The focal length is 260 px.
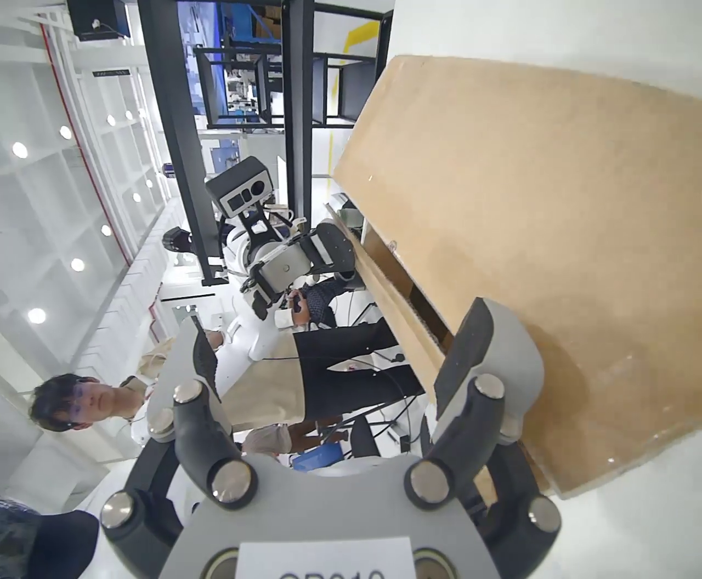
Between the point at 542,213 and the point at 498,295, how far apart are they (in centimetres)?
3.9

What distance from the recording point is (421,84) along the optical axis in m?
0.184

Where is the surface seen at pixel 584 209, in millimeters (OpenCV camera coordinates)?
(93, -32, 94)

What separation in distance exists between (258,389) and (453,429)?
0.871 meters

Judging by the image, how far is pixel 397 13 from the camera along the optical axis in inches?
17.66

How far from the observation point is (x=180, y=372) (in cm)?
8.9

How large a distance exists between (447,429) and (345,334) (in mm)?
930

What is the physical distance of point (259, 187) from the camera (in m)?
0.292

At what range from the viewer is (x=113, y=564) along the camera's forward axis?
321mm

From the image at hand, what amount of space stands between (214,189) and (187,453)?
0.274m

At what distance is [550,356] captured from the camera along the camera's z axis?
9.7cm

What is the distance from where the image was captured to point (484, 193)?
0.130m

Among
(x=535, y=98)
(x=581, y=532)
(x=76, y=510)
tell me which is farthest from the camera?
(x=76, y=510)

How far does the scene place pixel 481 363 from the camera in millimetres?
76

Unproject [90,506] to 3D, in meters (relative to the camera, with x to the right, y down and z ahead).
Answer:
(-0.401, 0.336, 0.391)

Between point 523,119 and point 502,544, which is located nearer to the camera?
point 502,544

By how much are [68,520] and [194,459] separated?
1.893 feet

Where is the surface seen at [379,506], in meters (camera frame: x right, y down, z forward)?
(0.008, 0.045, 0.056)

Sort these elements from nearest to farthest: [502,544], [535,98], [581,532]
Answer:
[502,544] → [535,98] → [581,532]

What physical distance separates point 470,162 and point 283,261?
0.734 ft

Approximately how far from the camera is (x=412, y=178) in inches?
7.08

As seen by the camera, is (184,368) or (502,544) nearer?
(502,544)

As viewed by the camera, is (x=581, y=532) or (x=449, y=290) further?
(x=581, y=532)
